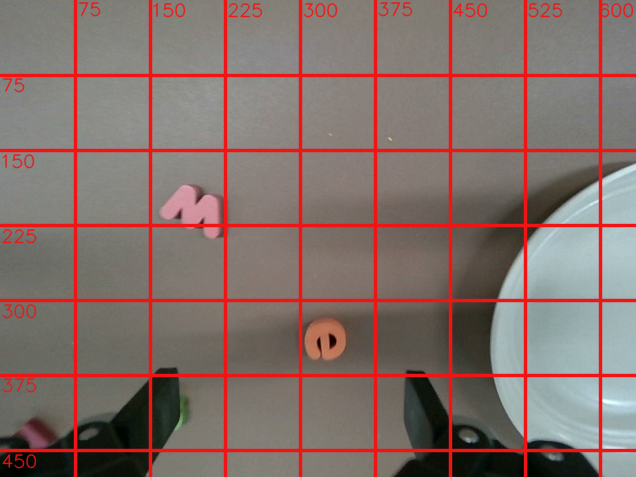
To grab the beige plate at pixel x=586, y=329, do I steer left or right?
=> Right, that's it.
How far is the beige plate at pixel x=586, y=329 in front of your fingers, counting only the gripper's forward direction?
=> The beige plate at pixel x=586, y=329: 6.4 cm.
